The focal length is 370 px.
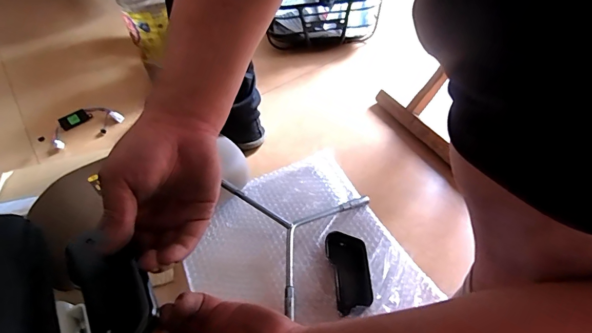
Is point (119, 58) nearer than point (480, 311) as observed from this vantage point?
No

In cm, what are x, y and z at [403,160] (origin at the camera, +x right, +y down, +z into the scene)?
(19.3, -1.1, 66.4)

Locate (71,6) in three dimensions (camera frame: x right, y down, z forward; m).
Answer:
(-0.860, -0.612, 1.424)

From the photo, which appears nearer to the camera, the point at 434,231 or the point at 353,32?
the point at 434,231

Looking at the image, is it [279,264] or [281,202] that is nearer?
[279,264]

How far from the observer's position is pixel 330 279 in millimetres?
504

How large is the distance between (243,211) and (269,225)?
5.2 centimetres

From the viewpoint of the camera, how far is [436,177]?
639mm

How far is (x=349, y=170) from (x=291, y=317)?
29.9 centimetres

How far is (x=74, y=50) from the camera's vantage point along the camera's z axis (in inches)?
40.26

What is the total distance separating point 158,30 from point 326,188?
0.477 m

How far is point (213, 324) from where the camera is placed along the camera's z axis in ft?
1.028

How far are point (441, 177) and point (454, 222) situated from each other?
0.099m

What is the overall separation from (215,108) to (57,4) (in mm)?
1468

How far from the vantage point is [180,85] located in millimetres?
337

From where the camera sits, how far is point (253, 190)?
2.070 feet

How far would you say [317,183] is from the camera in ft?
2.052

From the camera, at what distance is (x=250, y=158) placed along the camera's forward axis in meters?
0.709

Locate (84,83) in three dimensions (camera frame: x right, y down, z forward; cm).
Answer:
(-52.1, -20.5, 91.5)

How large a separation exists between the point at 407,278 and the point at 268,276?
18.8cm

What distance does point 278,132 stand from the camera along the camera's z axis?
0.775m

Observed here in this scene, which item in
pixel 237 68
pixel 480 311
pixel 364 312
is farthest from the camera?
pixel 364 312

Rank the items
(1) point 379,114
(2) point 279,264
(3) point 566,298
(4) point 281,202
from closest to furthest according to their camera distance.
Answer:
(3) point 566,298, (2) point 279,264, (4) point 281,202, (1) point 379,114
